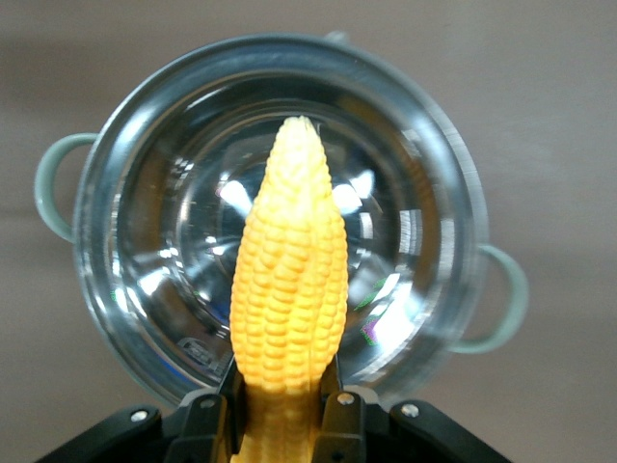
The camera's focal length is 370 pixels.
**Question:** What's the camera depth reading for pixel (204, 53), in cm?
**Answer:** About 19.6 centimeters.

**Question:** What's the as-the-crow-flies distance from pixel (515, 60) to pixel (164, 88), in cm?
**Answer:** About 29.5 centimeters.

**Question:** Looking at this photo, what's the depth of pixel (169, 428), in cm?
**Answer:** About 10.9 centimeters.

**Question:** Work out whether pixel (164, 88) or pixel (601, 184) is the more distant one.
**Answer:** Pixel (601, 184).

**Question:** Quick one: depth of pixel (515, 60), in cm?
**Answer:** About 32.4 centimeters.

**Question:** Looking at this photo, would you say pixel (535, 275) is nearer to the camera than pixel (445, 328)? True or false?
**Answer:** False.

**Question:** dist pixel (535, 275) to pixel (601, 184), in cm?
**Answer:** About 9.8 centimeters.

